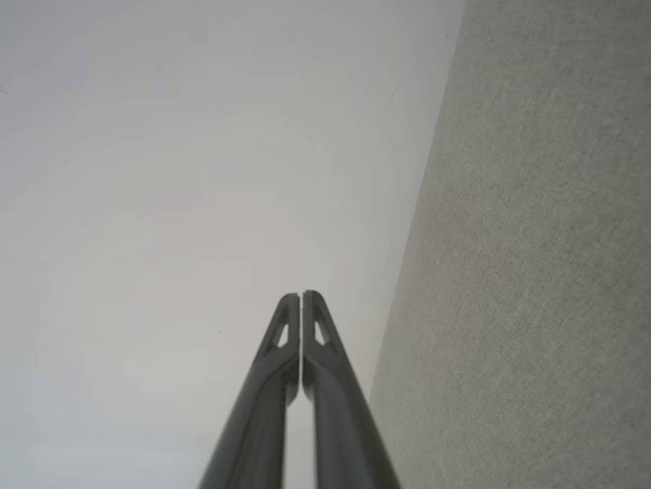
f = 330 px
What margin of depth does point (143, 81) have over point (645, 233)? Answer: 0.26 m.
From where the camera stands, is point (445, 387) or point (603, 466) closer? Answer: Point (603, 466).
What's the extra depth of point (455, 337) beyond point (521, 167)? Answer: 0.08 m.
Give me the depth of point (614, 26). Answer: 0.15 m.
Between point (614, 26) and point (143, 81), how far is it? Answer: 0.45 m.
